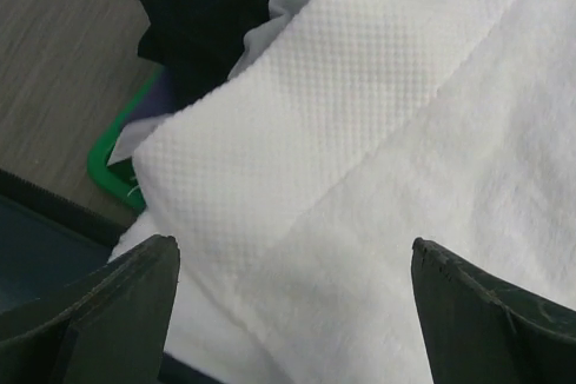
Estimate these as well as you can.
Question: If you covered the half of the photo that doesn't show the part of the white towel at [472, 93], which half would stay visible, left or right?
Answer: right

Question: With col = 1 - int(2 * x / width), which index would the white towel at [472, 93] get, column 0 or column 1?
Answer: column 0

